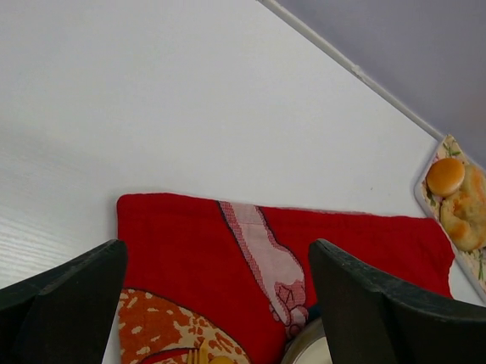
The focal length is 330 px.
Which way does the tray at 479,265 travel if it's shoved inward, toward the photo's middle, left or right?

left

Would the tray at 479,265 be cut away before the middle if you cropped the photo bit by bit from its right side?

yes

